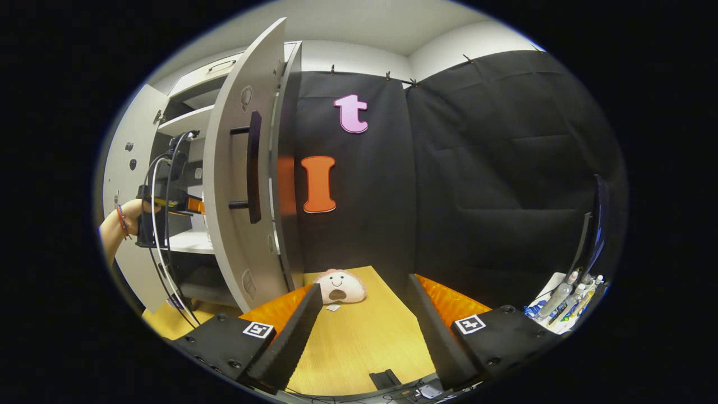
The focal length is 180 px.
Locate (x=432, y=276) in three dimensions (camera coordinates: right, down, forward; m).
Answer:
(0.446, 0.485, 0.956)

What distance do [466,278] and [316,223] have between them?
0.880 m

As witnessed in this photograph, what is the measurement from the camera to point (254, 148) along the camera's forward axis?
168mm

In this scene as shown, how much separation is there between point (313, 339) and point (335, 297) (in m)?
0.220

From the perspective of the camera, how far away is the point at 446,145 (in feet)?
2.817

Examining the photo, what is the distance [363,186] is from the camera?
946 mm

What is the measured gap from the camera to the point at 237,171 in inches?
7.37

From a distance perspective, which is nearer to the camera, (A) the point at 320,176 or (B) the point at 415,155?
(A) the point at 320,176

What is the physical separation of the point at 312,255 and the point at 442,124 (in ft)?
3.644

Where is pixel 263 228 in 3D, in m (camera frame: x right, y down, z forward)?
(-0.181, 0.046, 0.299)

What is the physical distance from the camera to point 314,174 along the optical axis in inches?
33.95

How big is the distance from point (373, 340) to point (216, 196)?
0.575m

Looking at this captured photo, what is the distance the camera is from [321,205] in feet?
2.919

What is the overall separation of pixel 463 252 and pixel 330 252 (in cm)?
71.7

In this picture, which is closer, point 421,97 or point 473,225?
point 473,225

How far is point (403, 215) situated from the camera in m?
1.014

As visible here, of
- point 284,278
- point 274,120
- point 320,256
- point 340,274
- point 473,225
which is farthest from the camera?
point 320,256

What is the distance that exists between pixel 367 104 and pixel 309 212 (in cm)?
79.1

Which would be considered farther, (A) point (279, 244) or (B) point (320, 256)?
(B) point (320, 256)

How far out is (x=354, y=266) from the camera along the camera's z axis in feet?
3.174

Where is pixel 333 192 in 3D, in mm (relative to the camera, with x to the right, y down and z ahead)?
(-135, -80, 906)

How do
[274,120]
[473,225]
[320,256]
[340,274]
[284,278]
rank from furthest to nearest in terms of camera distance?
1. [320,256]
2. [473,225]
3. [340,274]
4. [284,278]
5. [274,120]

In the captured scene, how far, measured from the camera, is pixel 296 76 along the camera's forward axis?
0.472 m
